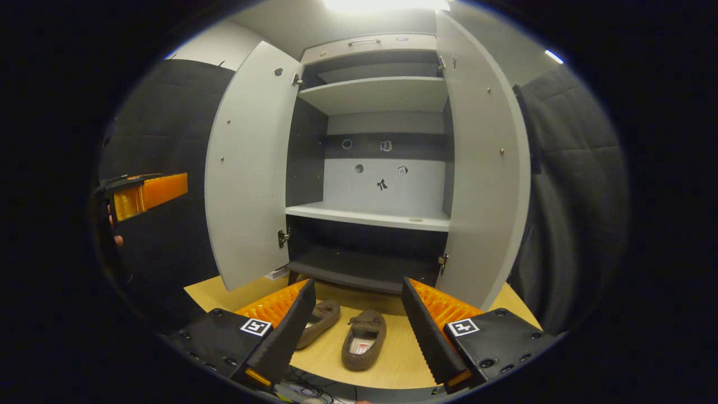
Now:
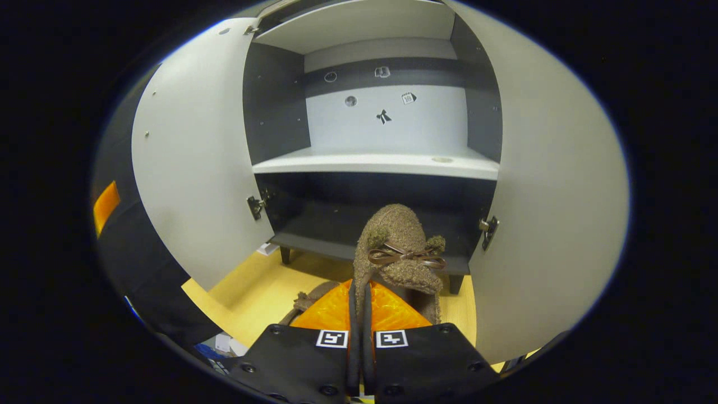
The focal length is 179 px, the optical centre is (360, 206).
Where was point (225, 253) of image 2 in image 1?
[251, 266]
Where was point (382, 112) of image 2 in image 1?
[381, 181]
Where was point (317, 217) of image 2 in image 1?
[321, 255]
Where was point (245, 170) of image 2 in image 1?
[281, 207]
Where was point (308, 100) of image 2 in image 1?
[327, 161]
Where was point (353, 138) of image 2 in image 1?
[357, 198]
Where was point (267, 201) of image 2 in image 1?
[290, 236]
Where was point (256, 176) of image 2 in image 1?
[286, 216]
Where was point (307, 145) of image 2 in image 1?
[321, 199]
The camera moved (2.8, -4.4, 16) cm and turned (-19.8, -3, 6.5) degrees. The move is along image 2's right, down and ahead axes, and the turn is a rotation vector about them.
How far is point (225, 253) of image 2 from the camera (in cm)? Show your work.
Match in image 1: (251, 266)
Lens distortion: too large to triangulate
Depth ≈ 27.7 cm
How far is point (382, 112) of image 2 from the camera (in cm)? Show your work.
Match in image 1: (381, 181)
Lens distortion: too large to triangulate
Depth ≈ 44.5 cm
